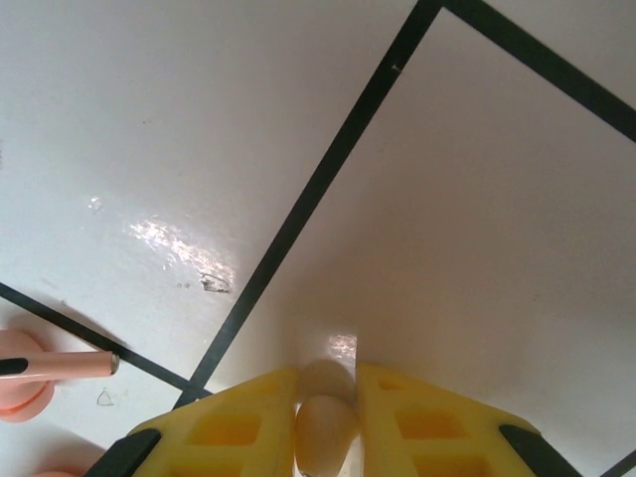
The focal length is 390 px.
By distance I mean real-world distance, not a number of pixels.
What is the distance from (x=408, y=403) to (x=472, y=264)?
0.030 meters

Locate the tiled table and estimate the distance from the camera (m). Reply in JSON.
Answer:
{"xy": [467, 199], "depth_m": 0.075}

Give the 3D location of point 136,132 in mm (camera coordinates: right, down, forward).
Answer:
(-35, -21, 75)

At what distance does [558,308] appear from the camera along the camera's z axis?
8.1 centimetres

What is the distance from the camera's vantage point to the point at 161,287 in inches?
3.45

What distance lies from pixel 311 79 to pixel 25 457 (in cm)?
13.0

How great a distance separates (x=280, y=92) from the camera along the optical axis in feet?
0.232

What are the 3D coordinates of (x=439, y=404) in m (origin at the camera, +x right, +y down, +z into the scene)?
(0.022, 0.029, 0.070)

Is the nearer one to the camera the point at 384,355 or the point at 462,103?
the point at 462,103

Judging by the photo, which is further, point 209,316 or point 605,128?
point 209,316

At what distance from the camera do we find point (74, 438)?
0.108 metres

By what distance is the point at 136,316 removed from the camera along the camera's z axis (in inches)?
3.58

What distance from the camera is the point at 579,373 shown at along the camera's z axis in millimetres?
87

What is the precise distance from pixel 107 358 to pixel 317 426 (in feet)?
0.169

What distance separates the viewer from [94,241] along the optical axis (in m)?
0.085

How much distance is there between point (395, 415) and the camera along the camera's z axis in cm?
6.7
